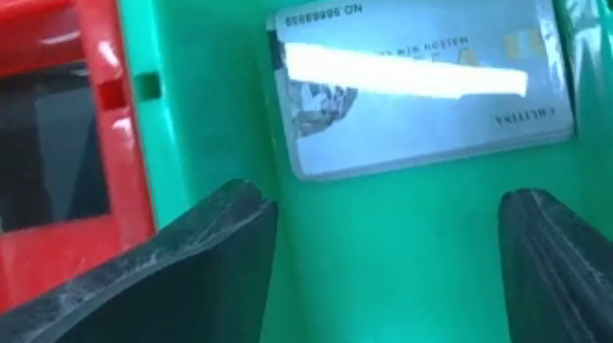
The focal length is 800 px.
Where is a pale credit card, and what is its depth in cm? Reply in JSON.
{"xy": [416, 63], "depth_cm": 24.9}
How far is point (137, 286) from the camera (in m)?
0.090
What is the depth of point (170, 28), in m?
0.194
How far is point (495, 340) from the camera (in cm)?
25.4
